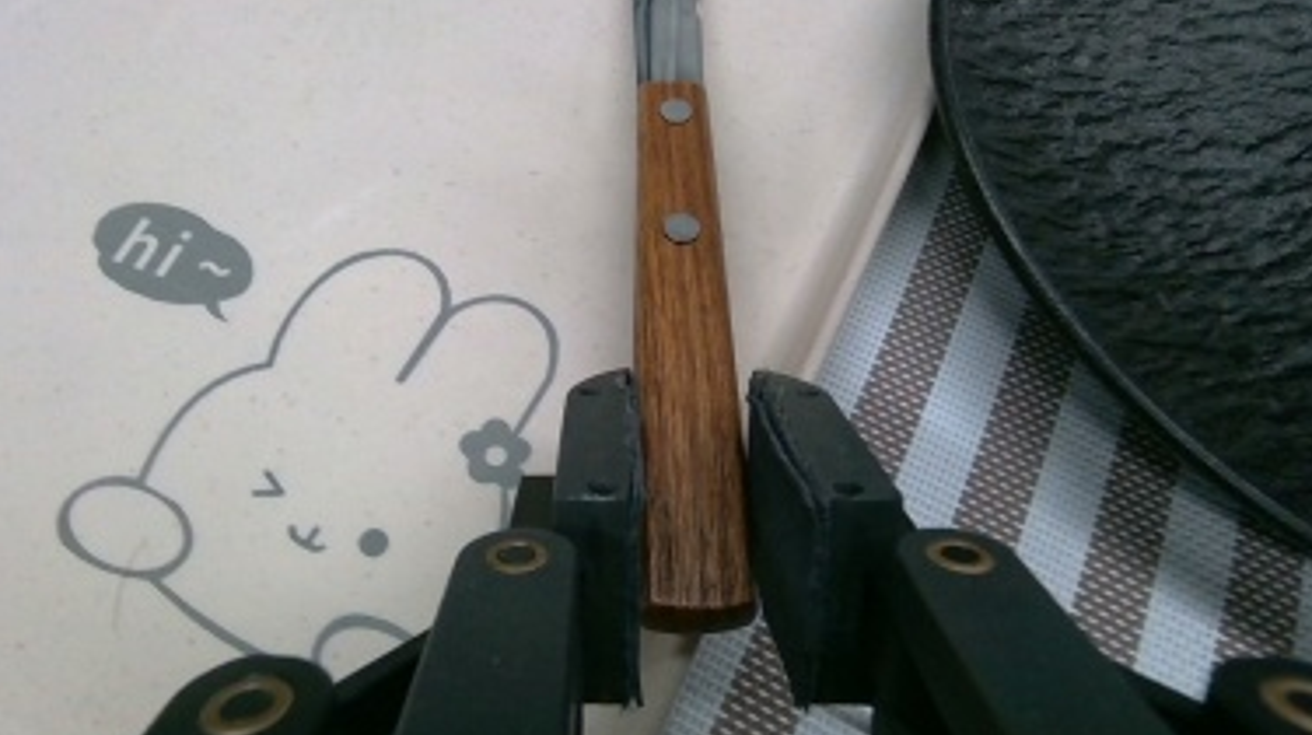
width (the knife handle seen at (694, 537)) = 0.013m.
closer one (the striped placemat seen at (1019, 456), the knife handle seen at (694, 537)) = The knife handle.
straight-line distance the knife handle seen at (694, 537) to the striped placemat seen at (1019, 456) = 0.077m.
